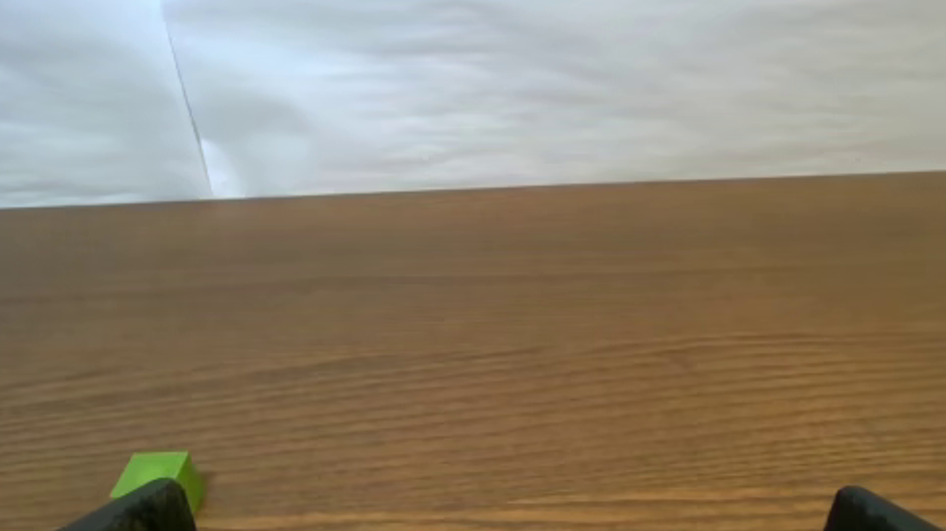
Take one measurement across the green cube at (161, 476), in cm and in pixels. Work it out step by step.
Physical size ≈ 3.4 cm
Opposite edges: (126, 470), (201, 484)
Size in the image = √((201 − 126)² + (484 − 470)²) = 76 px
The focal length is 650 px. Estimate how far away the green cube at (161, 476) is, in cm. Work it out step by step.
Distance = focal length × physical size ÷ size in the image = 650 × 3.4 ÷ 76 = 29.1 cm
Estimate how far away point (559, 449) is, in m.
0.34
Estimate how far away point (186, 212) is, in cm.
59.9
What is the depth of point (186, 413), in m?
0.37
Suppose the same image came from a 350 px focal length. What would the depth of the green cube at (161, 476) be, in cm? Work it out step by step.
Distance = focal length × physical size ÷ size in the image = 350 × 3.4 ÷ 76 = 15.7 cm
